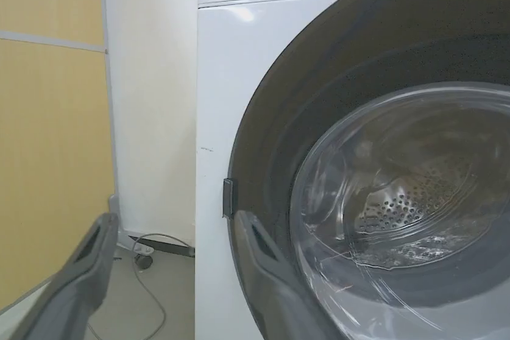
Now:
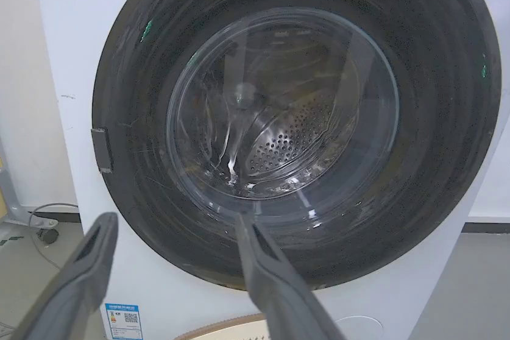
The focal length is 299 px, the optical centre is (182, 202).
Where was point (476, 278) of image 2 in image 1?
out of view
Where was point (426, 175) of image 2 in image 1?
out of view
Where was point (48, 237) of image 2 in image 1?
[143, 263]
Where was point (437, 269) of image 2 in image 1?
out of view
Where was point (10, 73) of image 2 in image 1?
[134, 114]
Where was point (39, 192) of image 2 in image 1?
[141, 219]
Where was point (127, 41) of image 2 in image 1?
[271, 107]
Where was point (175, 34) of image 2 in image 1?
[319, 102]
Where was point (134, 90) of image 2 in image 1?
[269, 150]
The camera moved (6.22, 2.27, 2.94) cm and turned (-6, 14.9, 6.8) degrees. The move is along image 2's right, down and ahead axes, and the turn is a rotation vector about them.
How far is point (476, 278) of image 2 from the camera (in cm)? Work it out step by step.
Same point in image 1: out of view, so can't triangulate
Depth ≈ 80.8 cm
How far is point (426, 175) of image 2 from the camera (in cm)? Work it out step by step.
Same point in image 1: out of view, so can't triangulate
Depth ≈ 37.5 cm
